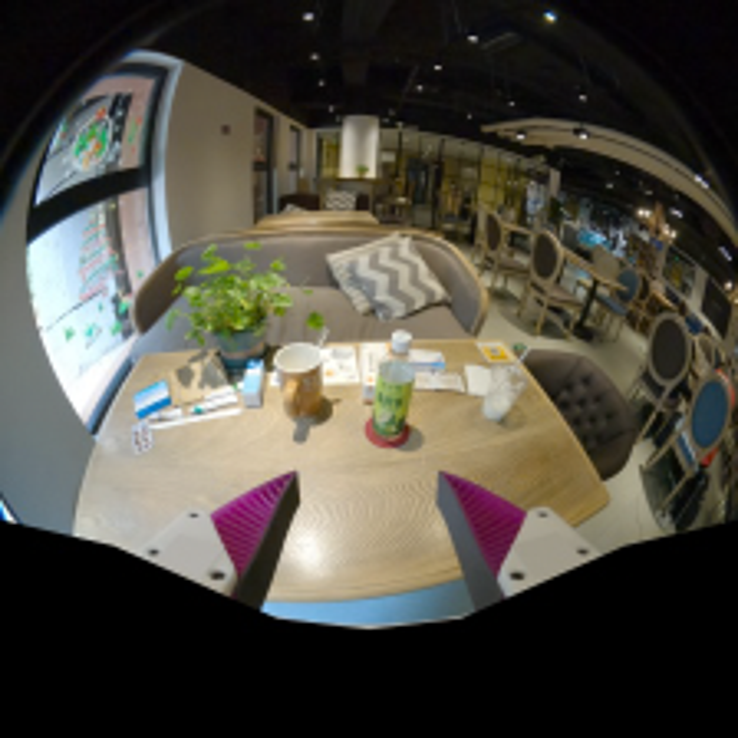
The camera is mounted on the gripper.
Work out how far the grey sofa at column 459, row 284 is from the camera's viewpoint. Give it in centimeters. 138.3cm
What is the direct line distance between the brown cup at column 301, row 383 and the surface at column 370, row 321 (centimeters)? 88.0cm
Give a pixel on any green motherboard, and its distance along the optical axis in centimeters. I can't tell, because I don't see any green motherboard.
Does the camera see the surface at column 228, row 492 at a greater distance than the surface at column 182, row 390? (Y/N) N
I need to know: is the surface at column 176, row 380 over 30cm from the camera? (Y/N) Y
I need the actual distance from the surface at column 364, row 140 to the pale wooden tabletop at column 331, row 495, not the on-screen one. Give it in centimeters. 531.5cm
